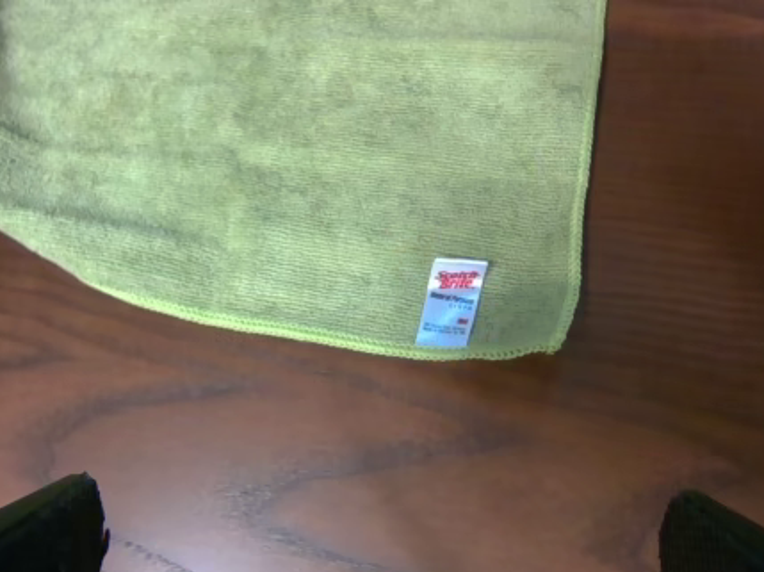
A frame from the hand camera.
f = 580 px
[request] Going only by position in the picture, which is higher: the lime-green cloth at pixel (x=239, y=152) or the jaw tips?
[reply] In the picture, the lime-green cloth at pixel (x=239, y=152) appears higher than the jaw tips.
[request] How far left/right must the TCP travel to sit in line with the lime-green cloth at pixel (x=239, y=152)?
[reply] The side-to-side move that centers the gripper on the lime-green cloth is 63 millimeters left.
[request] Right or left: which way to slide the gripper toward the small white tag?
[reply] Relative to my fingers, the small white tag is on my right.
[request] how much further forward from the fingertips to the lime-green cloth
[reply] The forward offset of the lime-green cloth from the gripper's fingertips along the gripper's axis is 188 millimeters.
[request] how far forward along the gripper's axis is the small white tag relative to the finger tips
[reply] Only counting the approach direction, the small white tag is forward of the fingertip plane by 144 millimeters.
